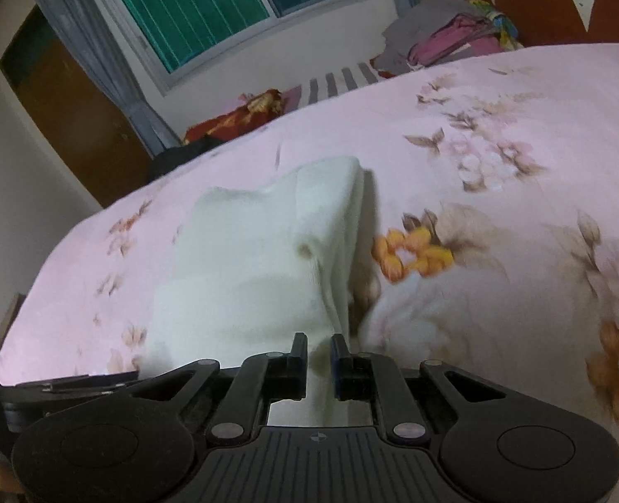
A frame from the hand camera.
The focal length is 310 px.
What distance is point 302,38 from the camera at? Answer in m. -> approx. 1.533 metres
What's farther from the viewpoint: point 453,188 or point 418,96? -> point 418,96
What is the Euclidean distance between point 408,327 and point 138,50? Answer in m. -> approx. 2.267 metres
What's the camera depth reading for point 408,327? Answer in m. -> approx. 0.188 metres
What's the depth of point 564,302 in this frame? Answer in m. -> approx. 0.144 metres
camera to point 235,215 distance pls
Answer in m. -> approx. 0.268 metres
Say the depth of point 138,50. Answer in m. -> approx. 1.504 metres
